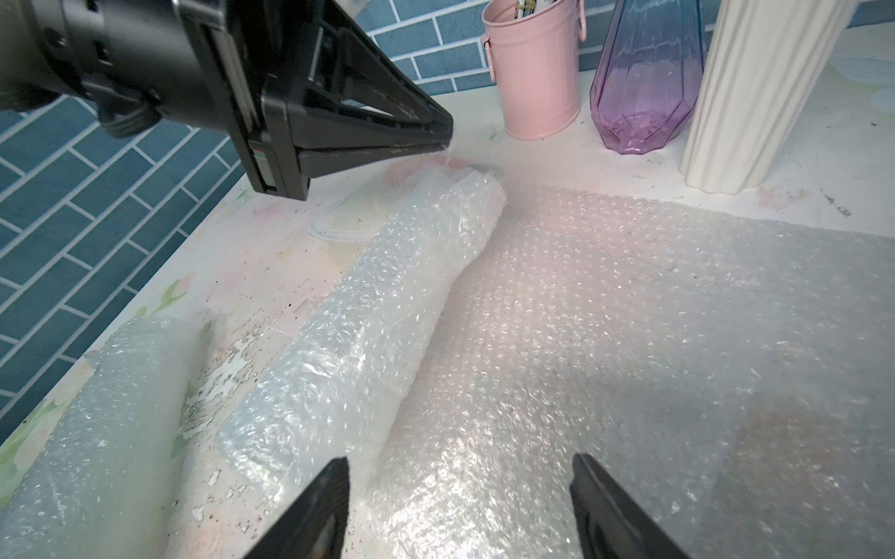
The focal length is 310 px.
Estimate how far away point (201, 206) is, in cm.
63.6
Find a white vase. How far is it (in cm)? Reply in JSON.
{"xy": [775, 37], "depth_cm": 17.6}
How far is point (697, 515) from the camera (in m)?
0.164
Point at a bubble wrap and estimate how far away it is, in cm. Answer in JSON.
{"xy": [318, 412], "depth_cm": 17.6}
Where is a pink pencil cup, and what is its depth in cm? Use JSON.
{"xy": [529, 45], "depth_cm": 30.3}
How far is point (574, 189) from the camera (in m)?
0.315
